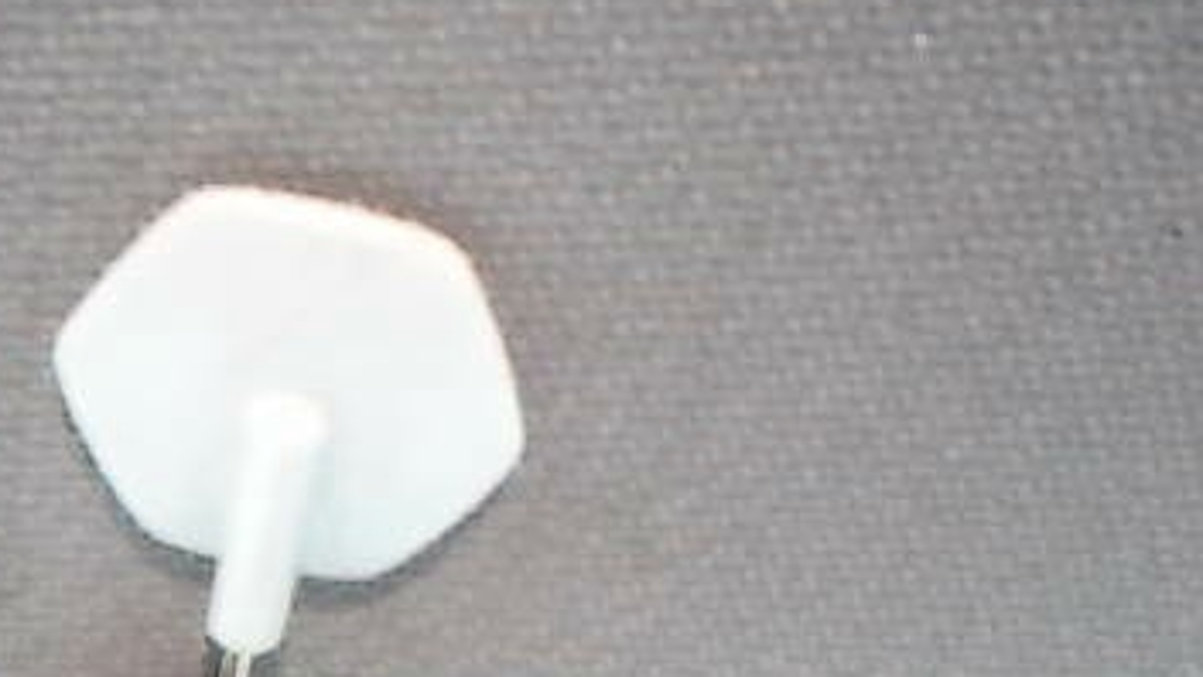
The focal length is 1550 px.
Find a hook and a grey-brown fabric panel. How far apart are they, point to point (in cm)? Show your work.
Hook: pixel (292, 384), depth ≈ 11.2 cm
Grey-brown fabric panel: pixel (992, 169), depth ≈ 10.4 cm
Difference across the image ≈ 5.0 cm
Depth difference = 11.2 - 10.4 = 0.8 cm
Distance = √(difference across the image² + depth difference²) = √(5.0² + 0.8²) = 5.1 cm
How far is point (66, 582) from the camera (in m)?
0.126
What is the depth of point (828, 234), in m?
0.107
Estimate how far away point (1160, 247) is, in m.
0.106
